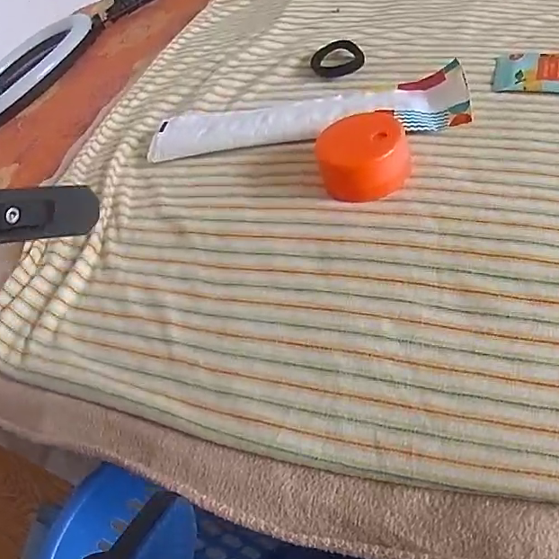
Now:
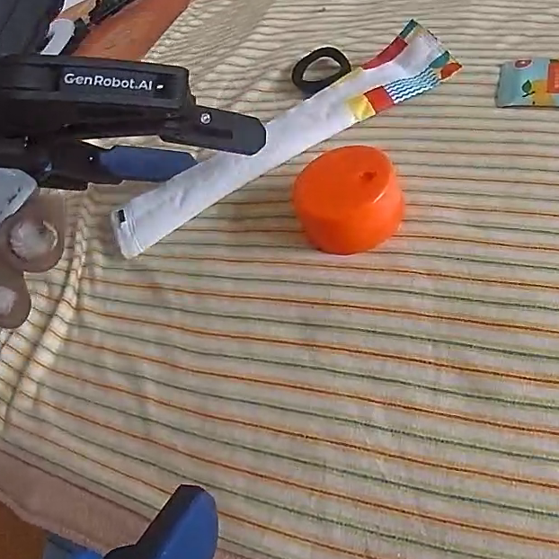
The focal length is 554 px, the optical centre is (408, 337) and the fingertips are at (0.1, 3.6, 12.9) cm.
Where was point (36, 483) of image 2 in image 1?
[50, 408]
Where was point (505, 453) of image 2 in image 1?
[501, 357]
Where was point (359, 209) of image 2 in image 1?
[372, 161]
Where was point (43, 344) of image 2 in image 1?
[66, 284]
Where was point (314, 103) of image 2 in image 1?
[331, 87]
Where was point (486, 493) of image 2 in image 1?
[485, 390]
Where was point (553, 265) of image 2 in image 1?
[541, 211]
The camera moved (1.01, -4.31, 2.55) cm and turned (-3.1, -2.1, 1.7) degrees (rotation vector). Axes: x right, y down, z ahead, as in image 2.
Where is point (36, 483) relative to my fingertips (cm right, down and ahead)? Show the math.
In image 1: (50, 408)
Lens distortion: too large to triangulate
Depth by eye: about 21.5 cm
Right of the camera: about -17.9 cm
Down from the camera: about 7.0 cm
From the fingertips = (right, down, depth) - fingertips = (-17.9, 7.0, 21.5) - (0.1, 3.6, 12.9) = (-18.0, 3.4, 8.6) cm
Between the fingers? no
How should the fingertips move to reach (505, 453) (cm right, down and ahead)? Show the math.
In image 1: (501, 357)
Lens distortion: small
Without the rotation = (501, 357) rotated by (3.1, 2.1, -1.7) degrees = (522, 324)
Shift in y = 324 - 453 = -129 px
Pixels from centre = 324 - 337 = -13 px
Depth = (focal length * move down - pixels from centre * move ahead) / shift = (554 * (-4.31) - (-13) * 2.55) / (-129) = (-2387.74 - (-33.15)) / (-129) = -2354.59 / (-129) = 18.3 cm
Right of the camera = (x - centre x) * depth / focal length = (505 - 408) * 18.3 / 554 = 3.2 cm
Down from the camera = (y - centre y) * depth / focal length = (453 - 337) * 18.3 / 554 = 3.8 cm
From the fingertips = (right, down, depth) - fingertips = (3.2, 3.8, 18.3) - (0.1, 3.6, 12.9) = (3.1, 0.2, 5.4) cm
Between the fingers? no
